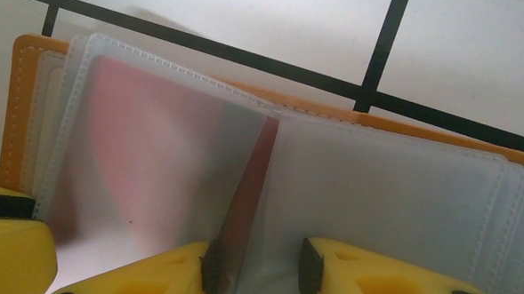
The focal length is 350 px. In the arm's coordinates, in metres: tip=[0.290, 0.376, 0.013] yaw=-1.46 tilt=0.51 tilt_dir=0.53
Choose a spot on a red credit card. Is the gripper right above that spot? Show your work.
Red credit card: at (250, 187)
Going straight down, the gripper lands at: (261, 257)
Gap right in the picture ≈ -0.002 m
Gap up in the picture ≈ 0.019 m
Picture right, in the arm's axes = (cos(yaw), sin(yaw)) = (cos(-1.46), sin(-1.46)) = (0.111, -0.994)
Picture up, in the arm's axes = (-sin(yaw), cos(yaw)) = (0.994, 0.111)
Move = gap right × picture right + gap up × picture up = -0.002 × (0.111, -0.994) + 0.019 × (0.994, 0.111) = (0.019, 0.004) m
Target = tip + move = (0.290, 0.376) + (0.019, 0.004) = (0.309, 0.380) m
Distance to move = √(0.019² + 0.004²) = 0.019 m
Lined up (within 0.02 m)? 0.019 < 0.02, so yes
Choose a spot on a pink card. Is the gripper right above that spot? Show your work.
Pink card: at (139, 142)
Going straight down, the gripper lands at: (261, 257)
Gap right in the picture ≈ -0.031 m
Gap up in the picture ≈ 0.032 m
Picture right, in the arm's axes = (cos(yaw), sin(yaw)) = (cos(-1.46), sin(-1.46)) = (0.111, -0.994)
Picture up, in the arm's axes = (-sin(yaw), cos(yaw)) = (0.994, 0.111)
Move = gap right × picture right + gap up × picture up = -0.031 × (0.111, -0.994) + 0.032 × (0.994, 0.111) = (0.028, 0.034) m
Target = tip + move = (0.290, 0.376) + (0.028, 0.034) = (0.318, 0.410) m
Distance to move = √(0.028² + 0.034²) = 0.044 m
Lined up (within 0.02 m)? 0.044 ≥ 0.02, so no
